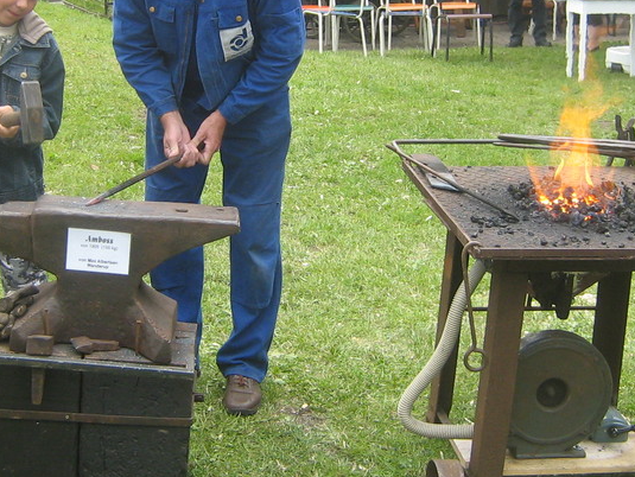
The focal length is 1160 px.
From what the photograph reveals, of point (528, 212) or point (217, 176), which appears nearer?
point (528, 212)

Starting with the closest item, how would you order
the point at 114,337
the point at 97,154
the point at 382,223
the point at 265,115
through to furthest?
the point at 114,337
the point at 265,115
the point at 382,223
the point at 97,154

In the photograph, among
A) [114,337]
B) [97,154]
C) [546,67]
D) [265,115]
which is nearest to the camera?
[114,337]

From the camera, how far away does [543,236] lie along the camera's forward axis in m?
3.41

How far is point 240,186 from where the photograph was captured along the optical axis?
4180 millimetres

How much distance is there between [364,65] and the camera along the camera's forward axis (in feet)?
39.0

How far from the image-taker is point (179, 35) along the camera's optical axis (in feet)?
13.1

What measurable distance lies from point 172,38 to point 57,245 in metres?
0.99

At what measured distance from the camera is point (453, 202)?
12.2 ft

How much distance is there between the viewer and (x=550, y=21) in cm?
1528

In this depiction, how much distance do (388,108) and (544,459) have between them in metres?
6.11

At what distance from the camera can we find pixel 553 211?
3.58m

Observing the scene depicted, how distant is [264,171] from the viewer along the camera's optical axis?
4.16 m

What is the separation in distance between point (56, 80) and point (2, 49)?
0.22 metres

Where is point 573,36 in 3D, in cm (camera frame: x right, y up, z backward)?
(268, 212, -1215)

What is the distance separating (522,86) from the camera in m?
10.9

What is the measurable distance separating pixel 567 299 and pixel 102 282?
1.53 meters

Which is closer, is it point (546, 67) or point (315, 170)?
point (315, 170)

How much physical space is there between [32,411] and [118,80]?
712cm

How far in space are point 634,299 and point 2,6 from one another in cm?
331

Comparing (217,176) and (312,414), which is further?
(217,176)

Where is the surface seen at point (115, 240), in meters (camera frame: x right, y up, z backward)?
(-0.59, -0.01, -3.39)

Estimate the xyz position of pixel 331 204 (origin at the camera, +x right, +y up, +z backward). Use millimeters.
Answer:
(84, 204, -6945)
